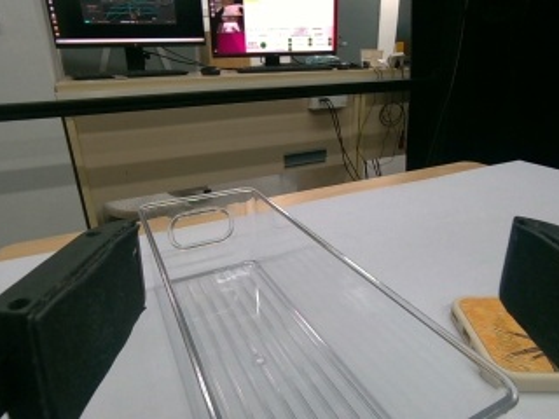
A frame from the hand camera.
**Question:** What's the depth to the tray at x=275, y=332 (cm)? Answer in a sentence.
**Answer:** The camera is separated from the tray at x=275, y=332 by 26.5 cm.

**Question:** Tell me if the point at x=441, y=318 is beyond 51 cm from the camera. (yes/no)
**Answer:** no

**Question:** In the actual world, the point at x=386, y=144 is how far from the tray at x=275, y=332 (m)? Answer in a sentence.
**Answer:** The vector from the point at x=386, y=144 to the tray at x=275, y=332 has a length of 1.714 m.

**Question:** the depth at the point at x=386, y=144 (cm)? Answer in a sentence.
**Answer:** The point at x=386, y=144 appears at a camera distance of 184.5 cm.

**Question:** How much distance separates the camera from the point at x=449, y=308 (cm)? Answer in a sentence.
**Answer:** The range from the camera to the point at x=449, y=308 is 28.9 cm.

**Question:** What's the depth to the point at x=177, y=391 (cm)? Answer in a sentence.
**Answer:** From the viewpoint of this photo, the point at x=177, y=391 is 22.2 cm away.

